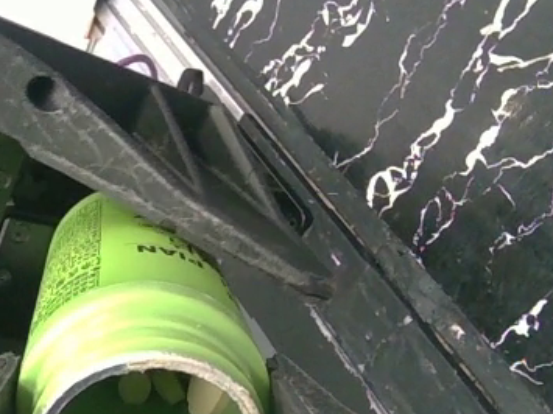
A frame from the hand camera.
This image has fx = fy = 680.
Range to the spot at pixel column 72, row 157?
roughly 6.1 inches
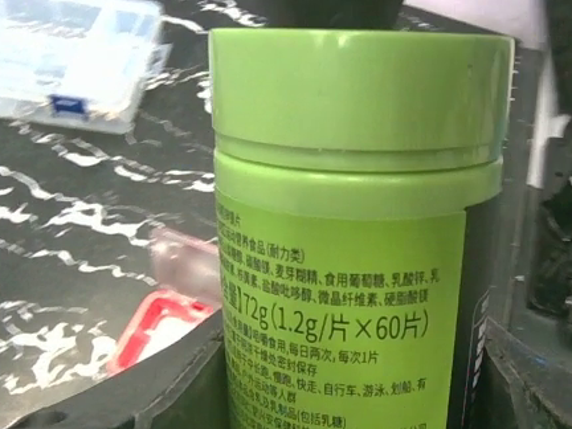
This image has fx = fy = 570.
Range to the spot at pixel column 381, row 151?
roughly 3.0 inches
